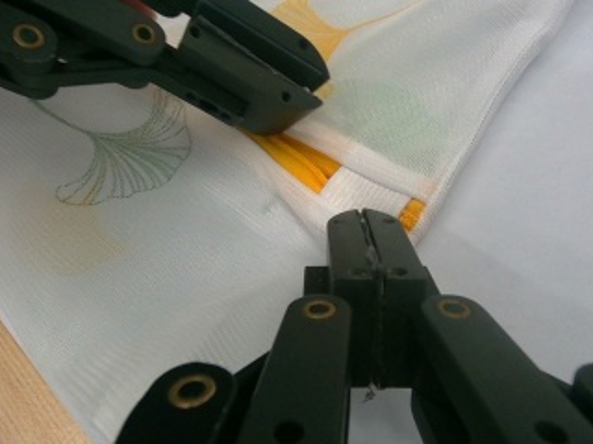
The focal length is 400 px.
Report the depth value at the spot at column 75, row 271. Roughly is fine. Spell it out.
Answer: One hundred forty-two millimetres.
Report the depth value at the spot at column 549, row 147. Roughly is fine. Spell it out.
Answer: One hundred six millimetres.
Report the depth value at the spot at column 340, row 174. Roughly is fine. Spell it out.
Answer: One hundred six millimetres.
